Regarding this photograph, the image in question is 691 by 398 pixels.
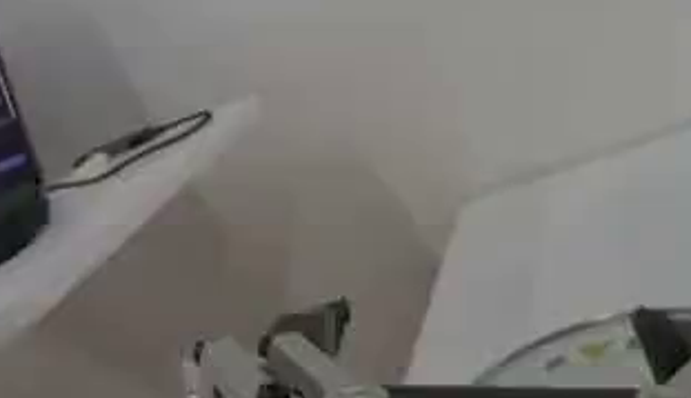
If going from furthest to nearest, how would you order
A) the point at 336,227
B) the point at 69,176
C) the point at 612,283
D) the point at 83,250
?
1. the point at 336,227
2. the point at 69,176
3. the point at 612,283
4. the point at 83,250

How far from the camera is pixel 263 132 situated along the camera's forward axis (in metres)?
0.880

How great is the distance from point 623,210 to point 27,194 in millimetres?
482

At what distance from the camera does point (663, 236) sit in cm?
55.8

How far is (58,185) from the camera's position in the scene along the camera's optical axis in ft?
2.286

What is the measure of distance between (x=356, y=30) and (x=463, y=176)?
0.661ft

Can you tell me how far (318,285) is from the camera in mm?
962

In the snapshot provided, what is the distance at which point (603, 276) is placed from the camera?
1.821 feet

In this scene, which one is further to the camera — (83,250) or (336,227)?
(336,227)

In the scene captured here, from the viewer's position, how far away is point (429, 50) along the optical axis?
0.763 m

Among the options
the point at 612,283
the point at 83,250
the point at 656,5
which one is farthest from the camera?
the point at 656,5

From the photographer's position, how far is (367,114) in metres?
0.824

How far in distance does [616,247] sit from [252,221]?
49.6cm

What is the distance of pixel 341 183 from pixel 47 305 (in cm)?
46.7

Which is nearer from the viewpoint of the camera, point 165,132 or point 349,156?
point 165,132

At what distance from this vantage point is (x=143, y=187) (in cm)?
56.8

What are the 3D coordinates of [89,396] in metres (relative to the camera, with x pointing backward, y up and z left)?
(-1.191, -0.292, 0.374)

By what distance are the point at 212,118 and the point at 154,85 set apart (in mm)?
230

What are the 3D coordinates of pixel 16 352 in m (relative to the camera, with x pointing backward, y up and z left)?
(-1.190, -0.223, 0.478)

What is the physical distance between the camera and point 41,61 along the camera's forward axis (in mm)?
930

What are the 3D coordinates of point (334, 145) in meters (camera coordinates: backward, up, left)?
(-0.857, 0.063, 0.010)

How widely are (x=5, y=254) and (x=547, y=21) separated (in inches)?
20.01

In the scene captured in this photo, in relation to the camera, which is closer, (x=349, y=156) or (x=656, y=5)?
(x=656, y=5)
